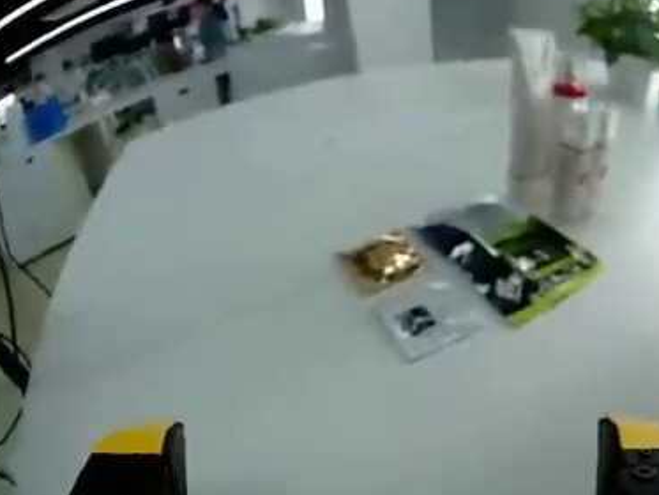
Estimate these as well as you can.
[request] Estimate the camera's range to point (569, 202).
A: 144.3cm
B: 14.5cm
C: 31.1cm
D: 67.0cm
[reply] C
[request] Order point (90, 73) and point (188, 105) by distance to the camera: which is closest?
A: point (188, 105)
B: point (90, 73)
[reply] A
[request] Can you tell me which is farther away, point (166, 147) or point (90, 218)?
A: point (166, 147)
B: point (90, 218)
[reply] A
[request] What is the distance between the camera and point (129, 115)?
A: 560.5cm
B: 234.1cm
C: 362.2cm
[reply] C
[request] Kindly provide the distance between point (497, 246) and point (129, 115).
A: 820.8cm
B: 233.1cm
C: 437.4cm
[reply] C
